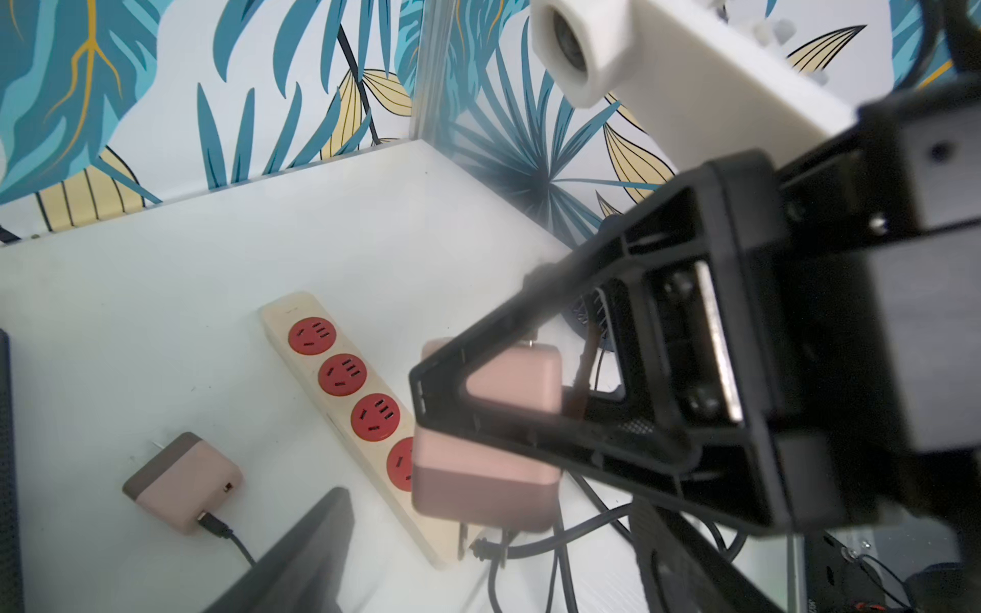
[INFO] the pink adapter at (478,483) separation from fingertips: 0.8 cm.
